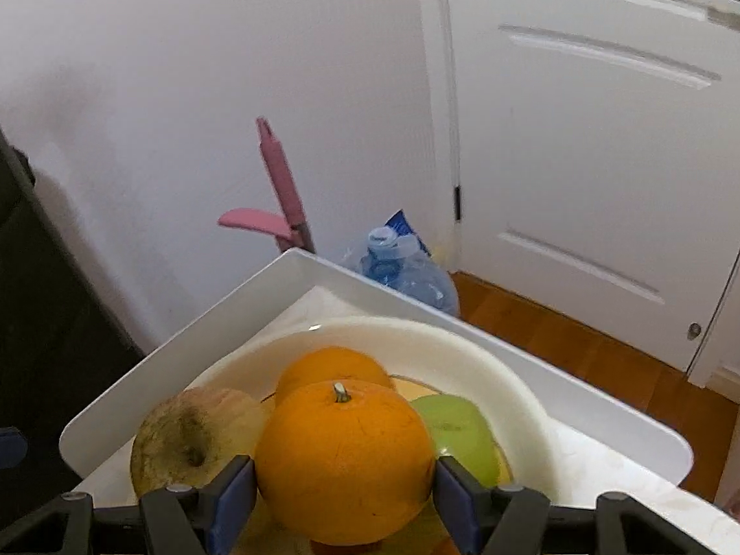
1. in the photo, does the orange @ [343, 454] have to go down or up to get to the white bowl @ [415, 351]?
Up
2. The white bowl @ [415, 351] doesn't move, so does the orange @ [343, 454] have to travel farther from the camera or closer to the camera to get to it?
Farther
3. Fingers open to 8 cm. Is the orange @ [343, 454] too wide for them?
Nope
